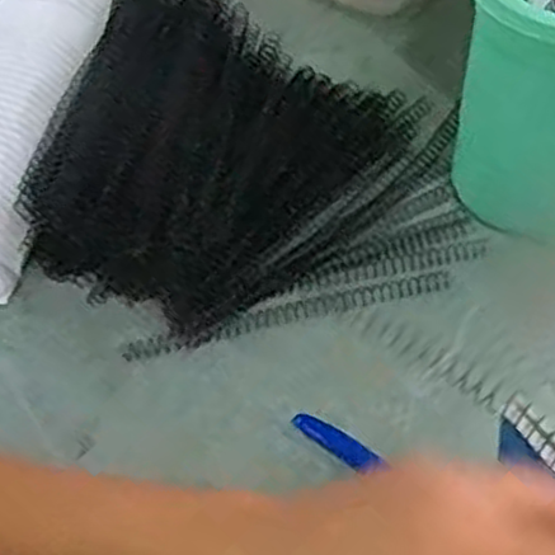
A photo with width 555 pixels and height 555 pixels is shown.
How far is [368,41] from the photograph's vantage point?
0.72 metres

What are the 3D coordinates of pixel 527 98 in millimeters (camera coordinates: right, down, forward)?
(148, -106, 519)

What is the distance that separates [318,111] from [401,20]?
14.5cm

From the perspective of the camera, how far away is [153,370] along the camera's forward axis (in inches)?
21.41

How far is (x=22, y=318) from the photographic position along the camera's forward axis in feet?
1.89

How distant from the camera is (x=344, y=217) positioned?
593mm

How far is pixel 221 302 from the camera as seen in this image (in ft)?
1.83

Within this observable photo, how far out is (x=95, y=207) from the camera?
55.8 cm

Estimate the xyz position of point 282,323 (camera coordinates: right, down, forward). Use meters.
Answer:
(0.004, 0.028, 0.556)

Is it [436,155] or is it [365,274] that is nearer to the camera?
[365,274]

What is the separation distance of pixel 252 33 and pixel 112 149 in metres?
0.16

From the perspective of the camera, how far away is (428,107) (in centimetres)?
64.8

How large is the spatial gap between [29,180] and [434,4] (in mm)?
363

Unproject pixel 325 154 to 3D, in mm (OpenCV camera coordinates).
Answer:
(34, -85, 616)

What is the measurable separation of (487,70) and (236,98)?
0.17 metres

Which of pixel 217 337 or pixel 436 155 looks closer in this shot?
pixel 217 337

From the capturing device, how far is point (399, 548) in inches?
9.80

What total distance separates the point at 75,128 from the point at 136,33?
8.0cm

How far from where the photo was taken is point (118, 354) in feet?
1.80

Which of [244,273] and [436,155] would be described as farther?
[436,155]

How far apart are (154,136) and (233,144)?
53 millimetres
